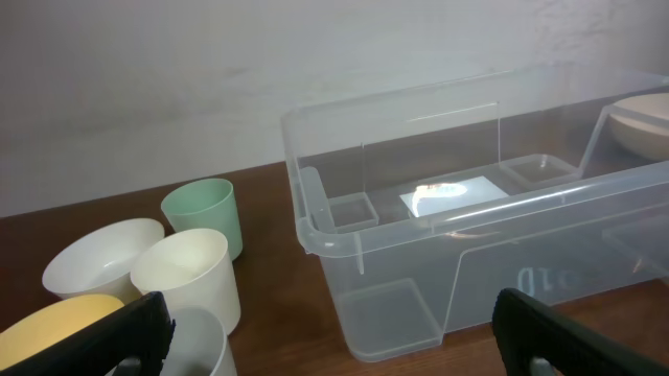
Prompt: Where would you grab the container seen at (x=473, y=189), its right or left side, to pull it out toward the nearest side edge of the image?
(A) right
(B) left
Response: (A)

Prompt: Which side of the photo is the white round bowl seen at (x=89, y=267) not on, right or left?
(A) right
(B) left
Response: (A)

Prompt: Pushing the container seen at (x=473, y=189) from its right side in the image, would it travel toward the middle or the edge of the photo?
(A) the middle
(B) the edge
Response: (A)

